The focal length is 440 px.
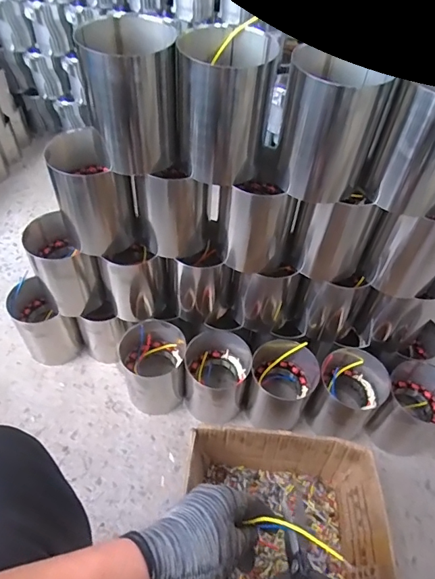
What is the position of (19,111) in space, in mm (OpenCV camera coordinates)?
(-599, -540, 1338)

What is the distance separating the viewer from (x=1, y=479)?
0.386 meters

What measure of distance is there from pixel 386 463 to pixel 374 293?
0.342m

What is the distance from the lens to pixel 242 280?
79.1 centimetres

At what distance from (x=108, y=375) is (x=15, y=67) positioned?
3.136 feet

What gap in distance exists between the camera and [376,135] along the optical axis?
22.33 inches

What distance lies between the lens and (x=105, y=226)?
729mm

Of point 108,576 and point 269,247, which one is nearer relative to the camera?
point 108,576

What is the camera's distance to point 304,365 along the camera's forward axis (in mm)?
857

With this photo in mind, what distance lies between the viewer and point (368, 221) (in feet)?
2.104

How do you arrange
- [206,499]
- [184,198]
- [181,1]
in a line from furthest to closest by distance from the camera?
1. [181,1]
2. [184,198]
3. [206,499]

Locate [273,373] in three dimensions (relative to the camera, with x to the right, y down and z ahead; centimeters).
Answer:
(11.2, 17.0, 89.0)

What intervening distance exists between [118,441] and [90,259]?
1.162ft

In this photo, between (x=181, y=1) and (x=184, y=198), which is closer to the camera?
(x=184, y=198)

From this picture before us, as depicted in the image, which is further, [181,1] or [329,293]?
[181,1]

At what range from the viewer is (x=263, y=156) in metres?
0.692

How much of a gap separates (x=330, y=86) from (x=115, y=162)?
30.4 centimetres

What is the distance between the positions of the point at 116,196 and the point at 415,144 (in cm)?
42.8

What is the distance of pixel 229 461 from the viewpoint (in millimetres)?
795

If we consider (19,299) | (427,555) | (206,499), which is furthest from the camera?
(19,299)

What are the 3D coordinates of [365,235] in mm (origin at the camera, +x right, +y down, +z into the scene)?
(223, -81, 664)

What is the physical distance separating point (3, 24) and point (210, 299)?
0.975 metres

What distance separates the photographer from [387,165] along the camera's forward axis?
0.578 meters
